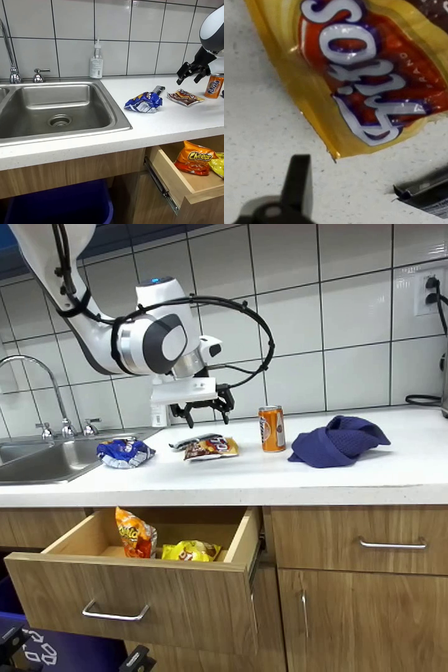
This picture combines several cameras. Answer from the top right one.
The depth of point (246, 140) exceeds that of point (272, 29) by 8.0 cm.
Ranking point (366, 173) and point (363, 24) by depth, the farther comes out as point (366, 173).
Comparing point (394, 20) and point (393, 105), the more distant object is point (393, 105).
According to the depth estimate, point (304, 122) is 25.2 cm from the camera.
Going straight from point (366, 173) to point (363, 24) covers 14.0 cm.
